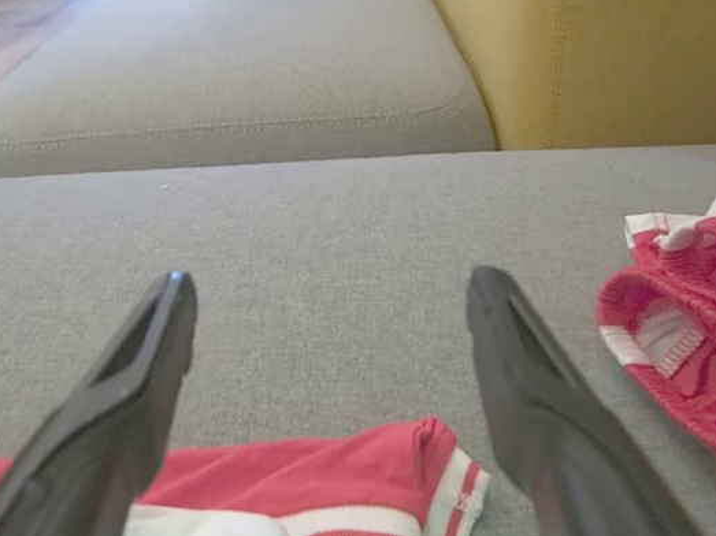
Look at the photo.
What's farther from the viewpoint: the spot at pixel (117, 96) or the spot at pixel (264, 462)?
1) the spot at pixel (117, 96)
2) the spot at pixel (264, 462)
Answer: 1
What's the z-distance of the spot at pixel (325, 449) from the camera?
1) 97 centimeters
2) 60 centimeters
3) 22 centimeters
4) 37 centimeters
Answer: 3
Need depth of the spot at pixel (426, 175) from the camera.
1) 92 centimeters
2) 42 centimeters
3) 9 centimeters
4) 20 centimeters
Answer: 2
